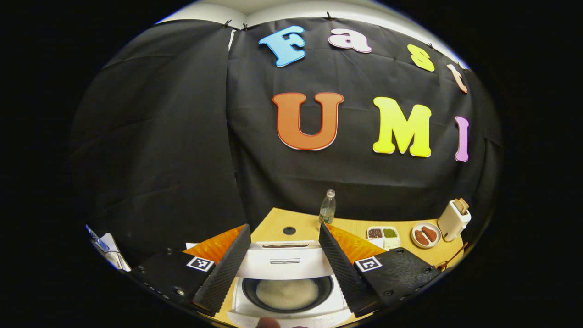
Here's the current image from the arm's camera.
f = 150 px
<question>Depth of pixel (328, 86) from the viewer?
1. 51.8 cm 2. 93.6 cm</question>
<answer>1.</answer>
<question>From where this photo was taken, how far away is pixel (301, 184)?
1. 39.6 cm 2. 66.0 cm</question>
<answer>2.</answer>
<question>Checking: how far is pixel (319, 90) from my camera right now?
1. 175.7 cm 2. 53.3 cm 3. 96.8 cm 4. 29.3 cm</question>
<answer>2.</answer>
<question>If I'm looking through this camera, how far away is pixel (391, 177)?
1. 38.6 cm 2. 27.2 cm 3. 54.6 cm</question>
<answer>3.</answer>
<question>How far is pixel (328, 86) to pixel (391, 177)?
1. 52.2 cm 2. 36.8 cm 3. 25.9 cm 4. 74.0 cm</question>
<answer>1.</answer>
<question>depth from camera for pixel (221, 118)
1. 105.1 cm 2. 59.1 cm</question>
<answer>2.</answer>
